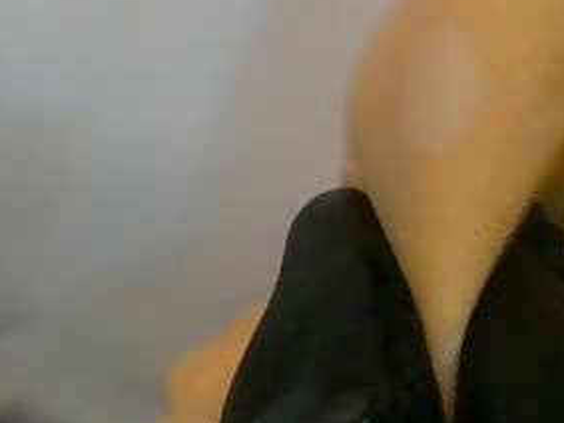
Which of the spot at (415, 320) and the spot at (22, 106) is at the greater distance from the camera? Return JSON.
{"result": "spot at (22, 106)"}
Depth to the spot at (341, 210), please. I need it in millimeters. Return JSON.
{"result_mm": 71}
Need depth of the spot at (539, 24) from the camera. I need it in millimeters. Return JSON.
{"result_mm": 63}
Along the viewing direction, how far away is the spot at (383, 194)? I need it in millimeters. Return JSON.
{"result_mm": 69}
Between the spot at (453, 166) and the spot at (22, 106), how far is it? I need it in millimeters. Return JSON.
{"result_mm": 91}
Guess how far the spot at (453, 166) is from the lens. I need it in millimeters. Return JSON.
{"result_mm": 65}
Is the camera more than 100 mm away from the spot at (353, 348)? Return JSON.
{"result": false}
